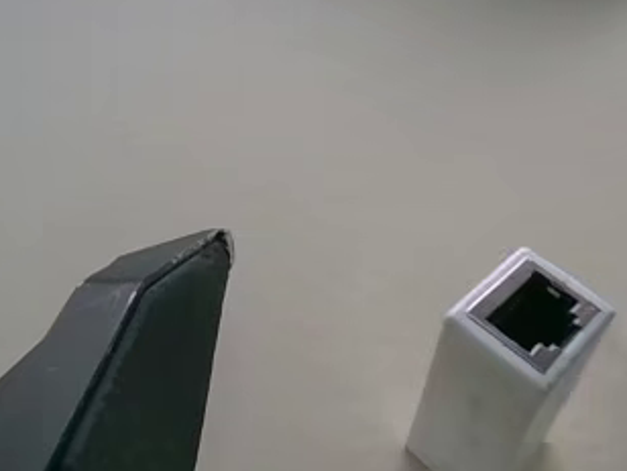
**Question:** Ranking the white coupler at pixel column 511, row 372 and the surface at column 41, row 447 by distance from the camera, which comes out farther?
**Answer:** The white coupler at pixel column 511, row 372.

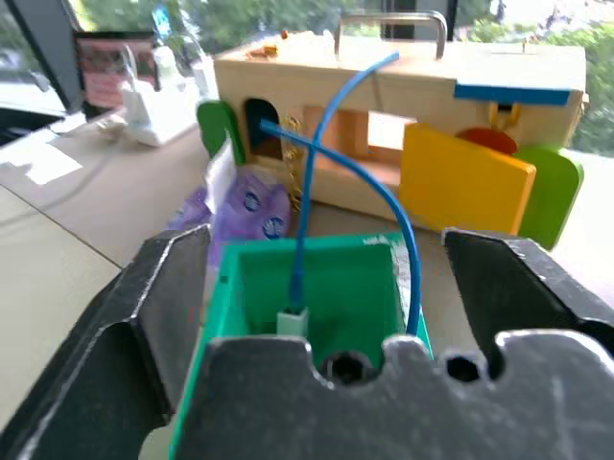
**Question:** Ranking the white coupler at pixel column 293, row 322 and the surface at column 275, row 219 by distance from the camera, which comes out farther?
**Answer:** The surface at column 275, row 219.

